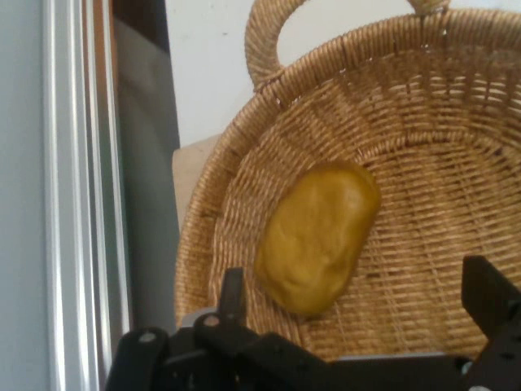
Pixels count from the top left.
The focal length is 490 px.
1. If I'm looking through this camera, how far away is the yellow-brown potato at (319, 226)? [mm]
I'd estimate 268 millimeters.
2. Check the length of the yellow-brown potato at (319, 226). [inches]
3.5 inches, roughly.
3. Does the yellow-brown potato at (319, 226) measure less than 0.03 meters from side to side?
no
